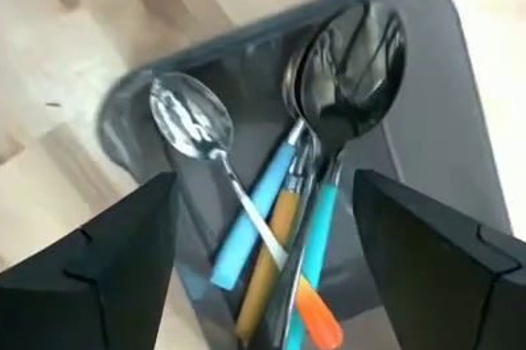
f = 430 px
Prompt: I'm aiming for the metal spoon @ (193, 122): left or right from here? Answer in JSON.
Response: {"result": "left"}

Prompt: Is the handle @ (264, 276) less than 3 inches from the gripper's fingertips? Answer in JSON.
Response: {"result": false}

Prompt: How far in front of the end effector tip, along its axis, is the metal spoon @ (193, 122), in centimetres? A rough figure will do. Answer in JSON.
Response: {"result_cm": 11}

